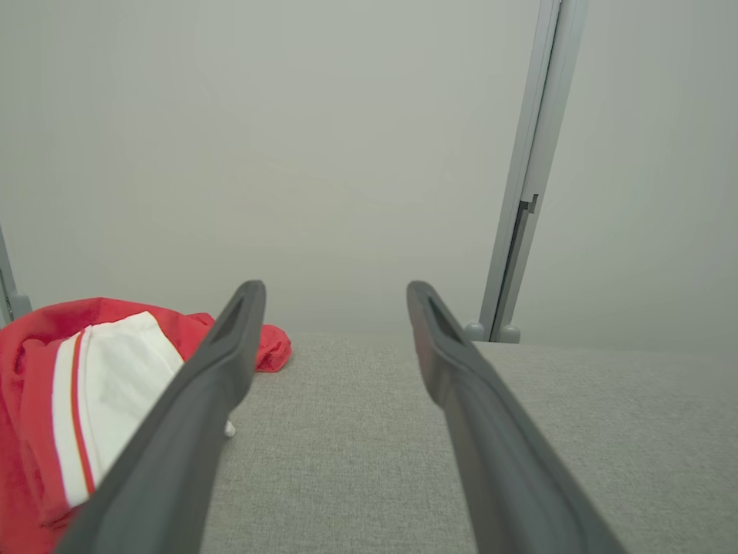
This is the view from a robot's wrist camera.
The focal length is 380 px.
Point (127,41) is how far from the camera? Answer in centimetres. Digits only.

57.6

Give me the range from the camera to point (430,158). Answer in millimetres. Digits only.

649

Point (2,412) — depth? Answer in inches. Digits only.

7.9

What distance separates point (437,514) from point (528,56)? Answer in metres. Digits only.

0.642

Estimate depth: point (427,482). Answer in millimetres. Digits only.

269

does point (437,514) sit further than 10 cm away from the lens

Yep

